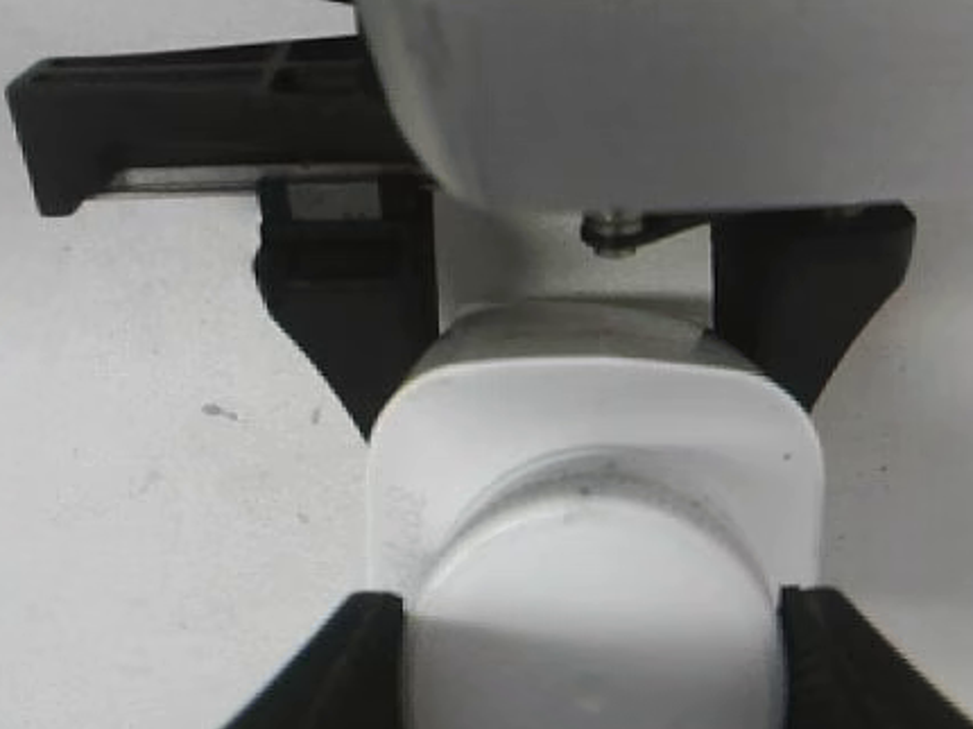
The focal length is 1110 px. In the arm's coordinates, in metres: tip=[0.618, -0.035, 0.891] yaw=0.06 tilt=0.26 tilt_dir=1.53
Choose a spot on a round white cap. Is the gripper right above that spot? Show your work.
Round white cap: pixel (593, 684)
Going straight down, the gripper lands at: (594, 675)
Offset right in the picture ≈ -0.001 m
Offset up in the picture ≈ 0.005 m
Picture right, in the arm's axes = (cos(yaw), sin(yaw)) = (cos(0.06), sin(0.06)) = (0.998, 0.060)
Picture up, in the arm's axes = (-sin(yaw), cos(yaw)) = (-0.060, 0.998)
Move = offset right * picture right + offset up * picture up = -0.001 * (0.998, 0.060) + 0.005 * (-0.060, 0.998) = (-0.001, 0.005) m
Goal = tip + move = (0.618, -0.035) + (-0.001, 0.005) = (0.617, -0.030) m
Length of the move = sqrt((-0.001)^2 + 0.005^2) = 0.005 m
Lined up (within 0.02 m)? 0.005 < 0.02, so yes
